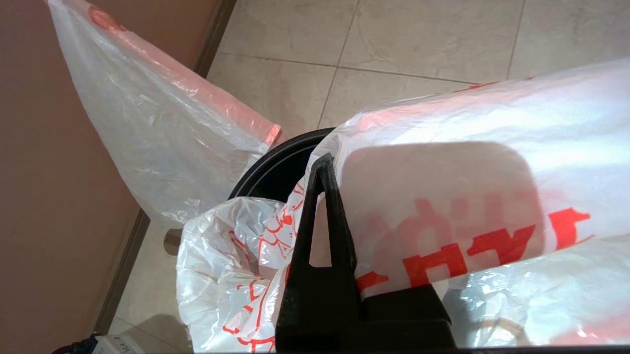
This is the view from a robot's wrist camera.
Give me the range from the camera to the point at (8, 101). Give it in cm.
It's about 39 centimetres away.
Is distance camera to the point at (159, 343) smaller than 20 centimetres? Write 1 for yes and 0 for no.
0
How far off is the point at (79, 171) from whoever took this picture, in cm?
Close to 48 centimetres.
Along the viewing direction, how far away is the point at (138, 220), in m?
0.60 metres or so.
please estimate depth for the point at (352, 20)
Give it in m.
Estimated at 0.67 metres.
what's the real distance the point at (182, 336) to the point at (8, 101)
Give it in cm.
Roughly 46 centimetres in a straight line.
